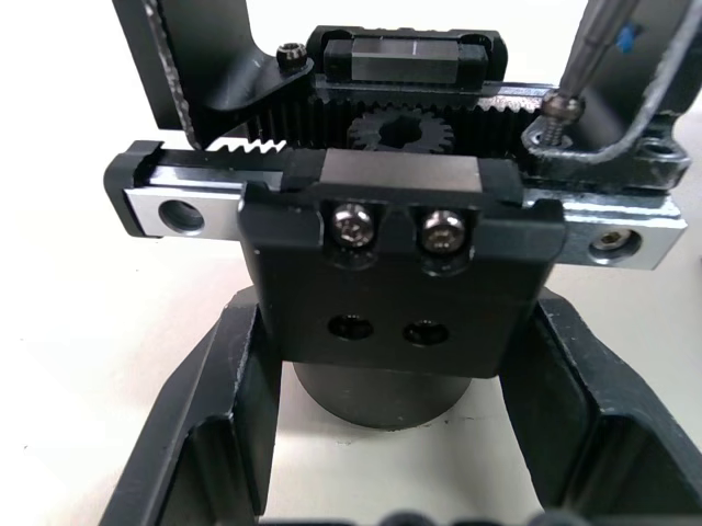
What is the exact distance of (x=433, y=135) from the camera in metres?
0.07

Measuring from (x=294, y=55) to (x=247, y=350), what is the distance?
0.05 m

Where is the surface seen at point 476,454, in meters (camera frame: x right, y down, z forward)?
(0.028, 0.042, 0.093)

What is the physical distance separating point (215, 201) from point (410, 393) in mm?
49

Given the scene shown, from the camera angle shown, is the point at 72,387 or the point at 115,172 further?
the point at 72,387

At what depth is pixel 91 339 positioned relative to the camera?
0.355ft

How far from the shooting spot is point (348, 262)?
5.5cm

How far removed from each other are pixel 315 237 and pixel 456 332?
0.02m

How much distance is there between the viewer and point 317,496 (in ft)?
0.29

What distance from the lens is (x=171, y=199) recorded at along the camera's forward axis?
6.2 cm

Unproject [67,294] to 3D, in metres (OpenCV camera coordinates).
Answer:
(-0.077, 0.008, 0.117)

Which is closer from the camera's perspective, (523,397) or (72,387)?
(523,397)

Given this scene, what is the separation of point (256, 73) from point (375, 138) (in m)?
0.02

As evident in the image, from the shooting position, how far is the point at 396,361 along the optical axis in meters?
0.07

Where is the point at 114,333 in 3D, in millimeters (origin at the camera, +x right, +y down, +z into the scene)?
(-59, 18, 109)

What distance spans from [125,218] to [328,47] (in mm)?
46

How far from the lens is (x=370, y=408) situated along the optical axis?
3.29 inches

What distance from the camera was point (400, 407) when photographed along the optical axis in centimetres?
8.3

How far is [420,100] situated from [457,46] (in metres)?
0.01

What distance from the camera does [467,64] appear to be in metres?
0.07

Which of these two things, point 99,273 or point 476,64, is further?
point 99,273
